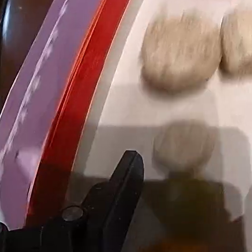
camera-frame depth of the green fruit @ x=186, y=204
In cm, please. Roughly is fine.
10
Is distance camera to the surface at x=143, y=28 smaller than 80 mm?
no
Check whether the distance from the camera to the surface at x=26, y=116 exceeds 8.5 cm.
yes
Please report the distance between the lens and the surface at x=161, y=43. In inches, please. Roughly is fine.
4
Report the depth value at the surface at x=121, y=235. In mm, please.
88
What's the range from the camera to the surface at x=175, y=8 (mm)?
145
